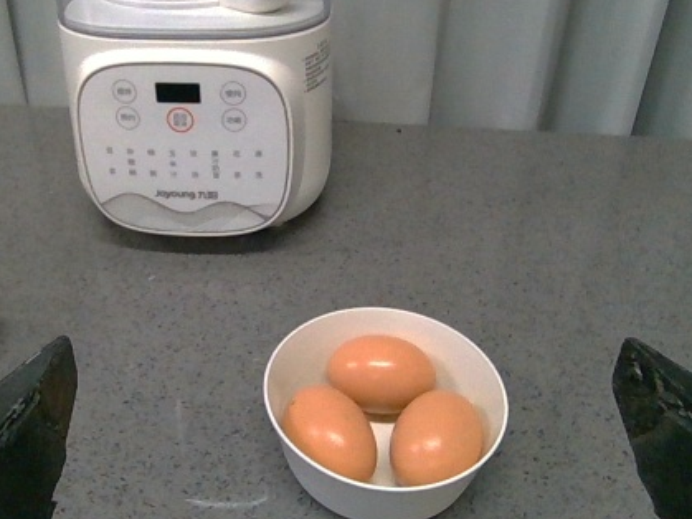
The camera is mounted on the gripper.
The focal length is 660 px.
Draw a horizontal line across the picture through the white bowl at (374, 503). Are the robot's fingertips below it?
no
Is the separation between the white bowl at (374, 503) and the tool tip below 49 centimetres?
yes
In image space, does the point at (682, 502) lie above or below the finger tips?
below
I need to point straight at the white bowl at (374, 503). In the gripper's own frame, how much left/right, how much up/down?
right: 3.4 centimetres, then down: 19.1 centimetres
